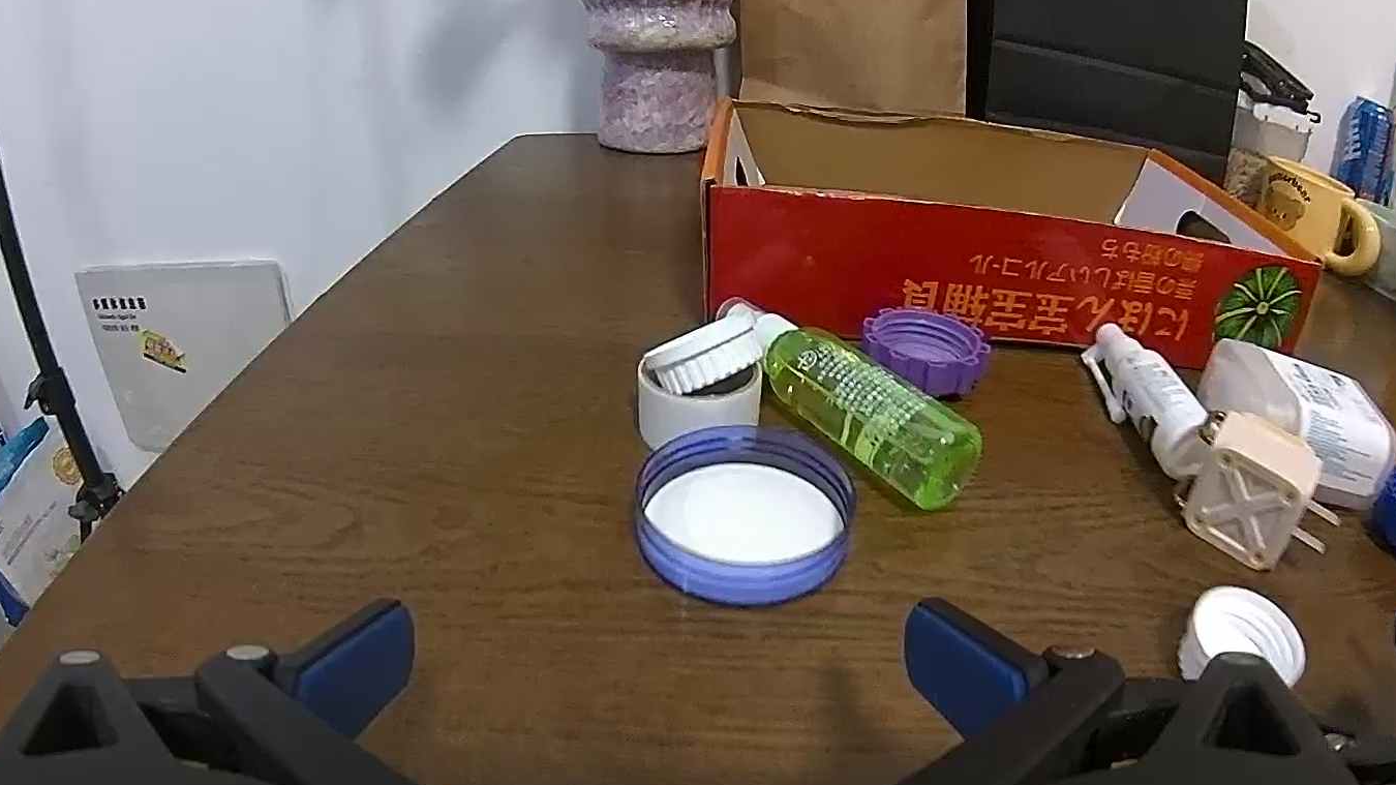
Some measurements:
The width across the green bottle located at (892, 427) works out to 31 mm.
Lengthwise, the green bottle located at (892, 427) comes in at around 100 mm.
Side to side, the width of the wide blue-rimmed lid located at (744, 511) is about 67 mm.
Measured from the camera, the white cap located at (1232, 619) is 174 mm away.
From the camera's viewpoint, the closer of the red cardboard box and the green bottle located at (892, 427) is the green bottle.
